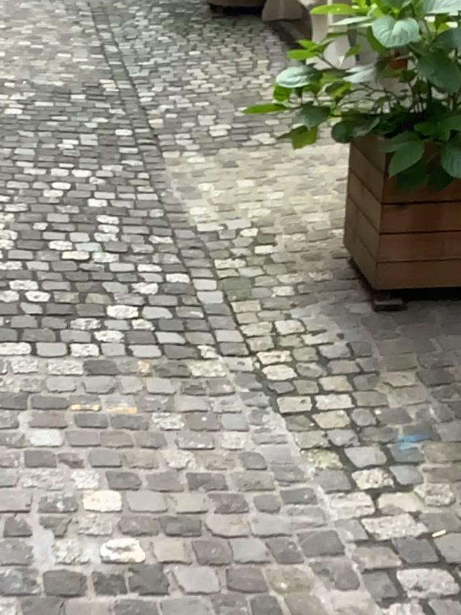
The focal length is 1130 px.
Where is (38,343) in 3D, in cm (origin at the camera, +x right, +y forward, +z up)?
(-59, 344, -11)

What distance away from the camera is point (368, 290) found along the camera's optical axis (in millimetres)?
3801

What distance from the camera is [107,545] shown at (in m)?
2.46

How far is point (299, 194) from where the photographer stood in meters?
4.90

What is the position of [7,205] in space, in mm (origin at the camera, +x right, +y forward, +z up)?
(-908, 4592, 414)

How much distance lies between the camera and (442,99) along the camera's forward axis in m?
3.46

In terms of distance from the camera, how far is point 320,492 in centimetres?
276

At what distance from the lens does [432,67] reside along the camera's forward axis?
3.40 meters

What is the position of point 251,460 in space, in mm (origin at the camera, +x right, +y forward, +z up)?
(54, 2878, -392)

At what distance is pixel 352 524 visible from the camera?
2.64 m

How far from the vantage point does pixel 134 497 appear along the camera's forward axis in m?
2.66

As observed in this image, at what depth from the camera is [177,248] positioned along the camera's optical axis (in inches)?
169
